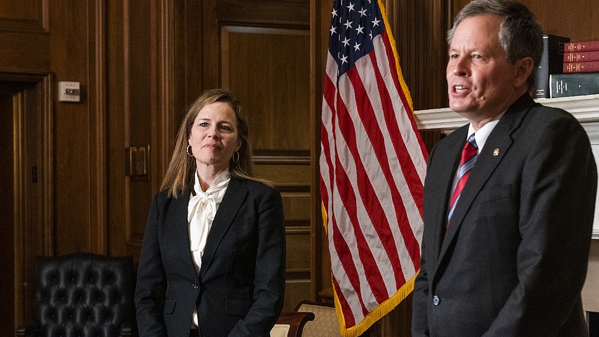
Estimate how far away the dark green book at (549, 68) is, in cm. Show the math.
Edges: (557, 35), (543, 98)
Real size ≈ 24.8 cm
Size in pixels = √((557 − 543)² + (98 − 35)²) = 65 px
Focal length ≈ 810 px
Depth = focal length × real size / size in pixels = 810 × 24.8 / 65 = 309.0 cm
